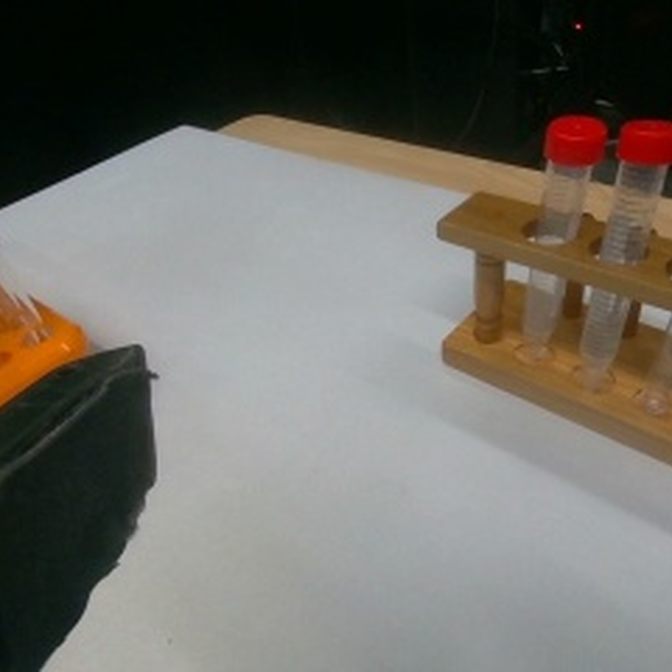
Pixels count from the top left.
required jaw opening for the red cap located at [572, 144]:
0.019 m
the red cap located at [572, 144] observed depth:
0.214 m
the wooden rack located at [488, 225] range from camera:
0.261 m
